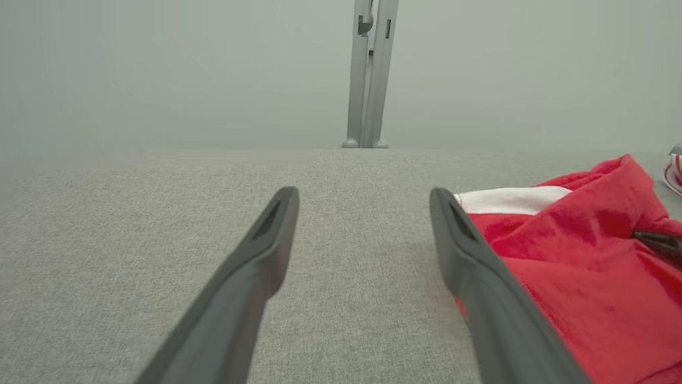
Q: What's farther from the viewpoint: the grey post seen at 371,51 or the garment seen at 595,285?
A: grey post
